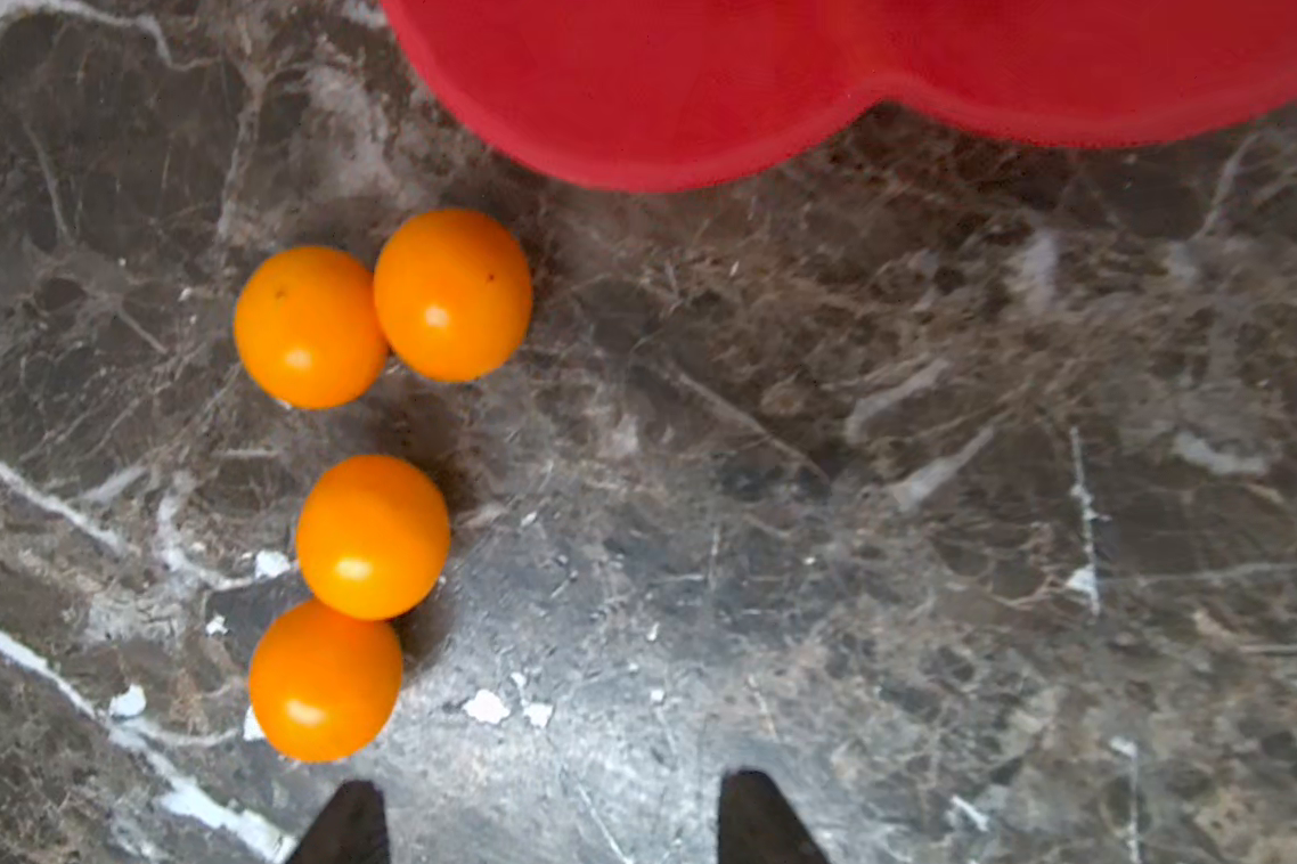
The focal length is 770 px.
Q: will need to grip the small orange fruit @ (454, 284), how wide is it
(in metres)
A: The small orange fruit @ (454, 284): about 0.03 m.
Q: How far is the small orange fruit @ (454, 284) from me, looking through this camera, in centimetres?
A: Approximately 15 cm.
